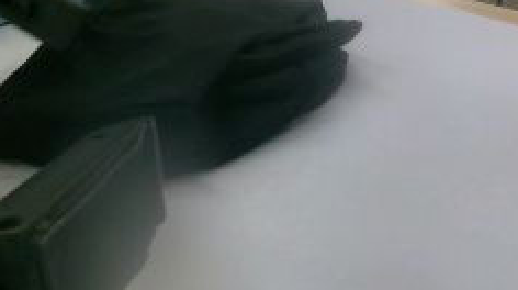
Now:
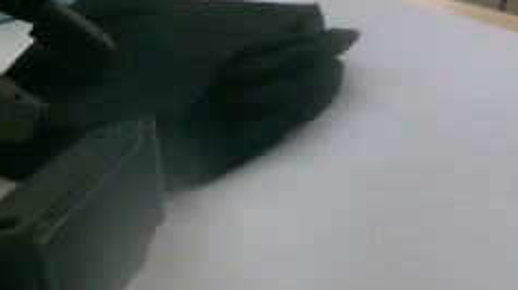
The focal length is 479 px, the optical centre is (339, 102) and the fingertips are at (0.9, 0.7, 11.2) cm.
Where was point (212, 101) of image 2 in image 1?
[224, 87]
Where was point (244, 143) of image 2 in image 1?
[255, 128]
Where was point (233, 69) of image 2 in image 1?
[244, 57]
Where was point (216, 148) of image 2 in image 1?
[228, 131]
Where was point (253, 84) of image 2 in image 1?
[263, 71]
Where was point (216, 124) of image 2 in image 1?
[227, 108]
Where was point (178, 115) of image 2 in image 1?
[193, 99]
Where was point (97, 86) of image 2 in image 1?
[112, 74]
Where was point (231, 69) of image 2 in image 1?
[242, 57]
